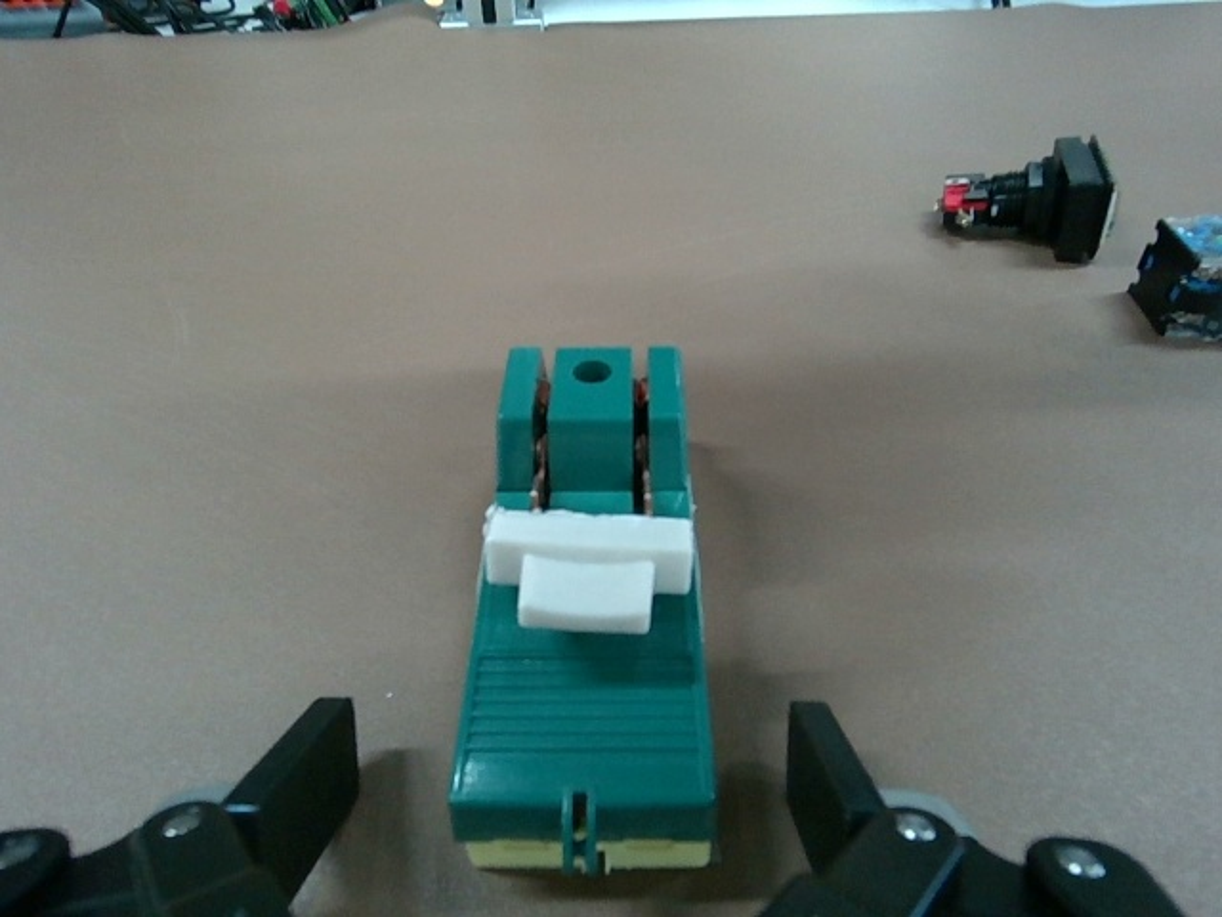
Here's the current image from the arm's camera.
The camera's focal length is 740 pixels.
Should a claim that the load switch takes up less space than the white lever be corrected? Yes.
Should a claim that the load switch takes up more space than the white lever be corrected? No.
